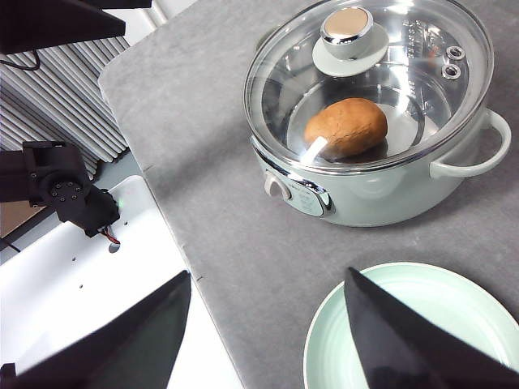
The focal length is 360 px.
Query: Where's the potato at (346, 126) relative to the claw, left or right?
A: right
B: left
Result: A
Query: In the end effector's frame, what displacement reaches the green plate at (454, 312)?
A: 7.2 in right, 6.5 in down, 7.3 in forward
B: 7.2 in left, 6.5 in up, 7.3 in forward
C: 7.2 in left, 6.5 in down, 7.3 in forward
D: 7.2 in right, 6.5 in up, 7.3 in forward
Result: A
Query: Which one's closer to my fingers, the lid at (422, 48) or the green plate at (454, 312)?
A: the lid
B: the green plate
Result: B
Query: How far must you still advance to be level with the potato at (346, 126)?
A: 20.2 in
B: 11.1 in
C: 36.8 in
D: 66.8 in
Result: B
